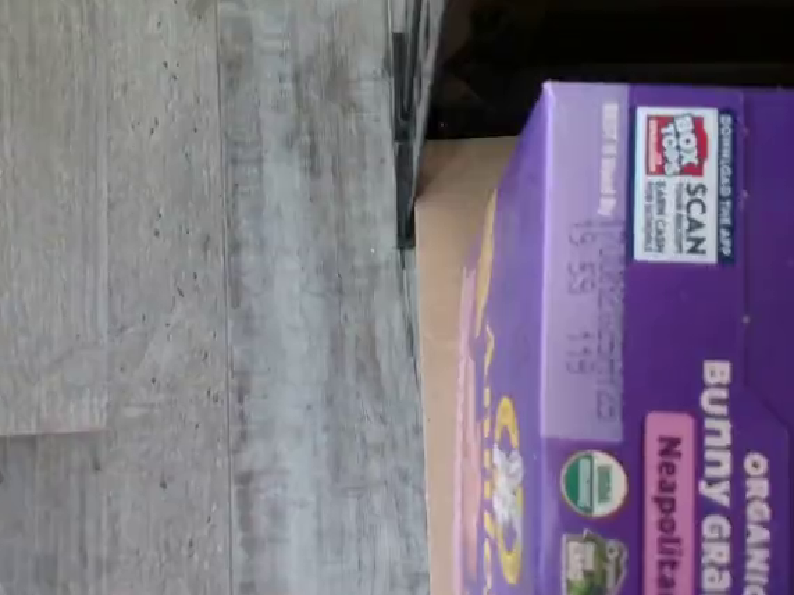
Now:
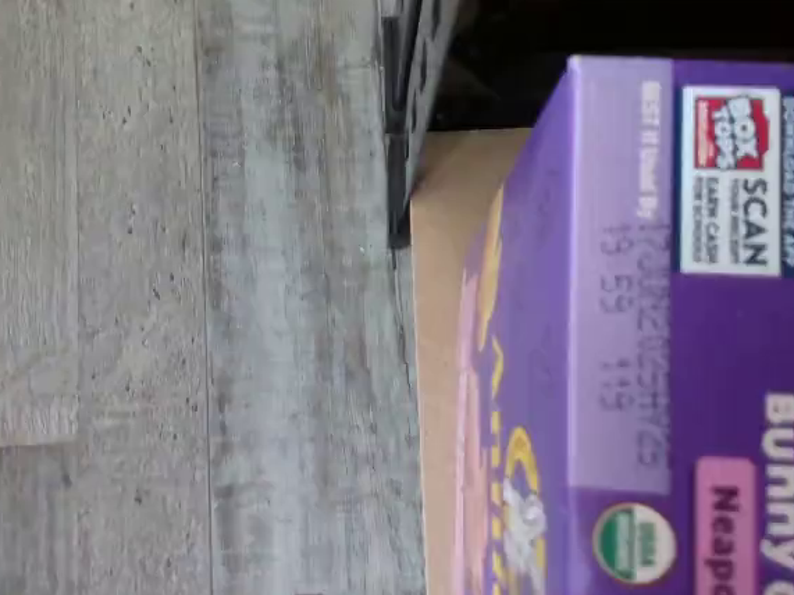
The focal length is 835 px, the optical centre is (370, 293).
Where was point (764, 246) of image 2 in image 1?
[703, 239]
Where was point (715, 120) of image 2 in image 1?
[663, 134]
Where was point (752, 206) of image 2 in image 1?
[694, 205]
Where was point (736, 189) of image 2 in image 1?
[680, 192]
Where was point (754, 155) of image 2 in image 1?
[695, 163]
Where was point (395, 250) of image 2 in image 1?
[404, 251]
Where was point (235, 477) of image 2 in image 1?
[254, 464]
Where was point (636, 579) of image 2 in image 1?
[595, 512]
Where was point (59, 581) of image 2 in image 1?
[89, 561]
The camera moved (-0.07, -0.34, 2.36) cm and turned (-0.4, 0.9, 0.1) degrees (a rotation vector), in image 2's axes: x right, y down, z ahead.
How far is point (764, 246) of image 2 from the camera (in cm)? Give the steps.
In image 1: (703, 239)
Lens distortion: small
With the camera's turn undone = (703, 239) rotated by (0.4, -0.9, -0.1) degrees = (688, 233)
Parallax in x = 688 - 764 = -76 px
Pixels from centre = 688 - 370 = 318 px
Depth = (focal length * move right - pixels from centre * move ahead) / parallax = (835 * (-0.07) - 318 * 2.36) / (-76) = (-58.45 - 750.48) / (-76) = -808.93 / (-76) = 10.6 cm
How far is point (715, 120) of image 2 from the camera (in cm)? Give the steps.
In image 1: (663, 134)
Lens distortion: small
With the camera's turn undone = (663, 134) rotated by (0.4, -0.9, -0.1) degrees = (648, 128)
Parallax in x = 648 - 715 = -67 px
Pixels from centre = 648 - 370 = 278 px
Depth = (focal length * move right - pixels from centre * move ahead) / parallax = (835 * (-0.07) - 278 * 2.36) / (-67) = (-58.45 - 656.08) / (-67) = -714.53 / (-67) = 10.7 cm
